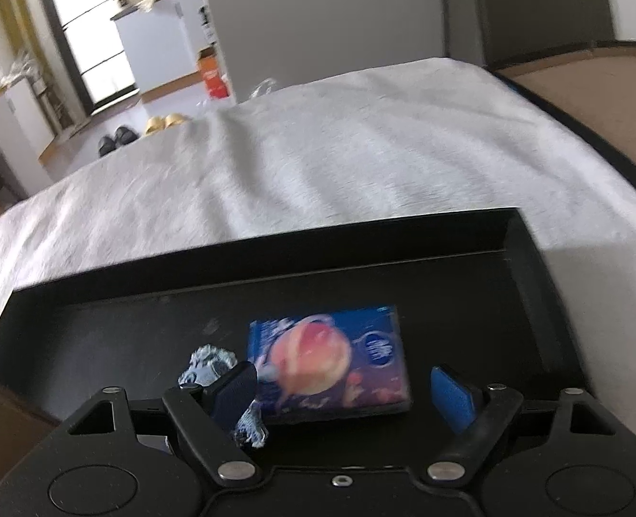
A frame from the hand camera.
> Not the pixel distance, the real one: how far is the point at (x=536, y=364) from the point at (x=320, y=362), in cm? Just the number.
10.2
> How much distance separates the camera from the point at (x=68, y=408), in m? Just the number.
0.170
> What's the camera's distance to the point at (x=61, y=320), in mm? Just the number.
223
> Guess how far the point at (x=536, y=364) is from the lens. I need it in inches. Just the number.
5.5
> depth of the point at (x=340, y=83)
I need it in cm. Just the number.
41.4
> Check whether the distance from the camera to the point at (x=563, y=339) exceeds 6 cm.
Yes.
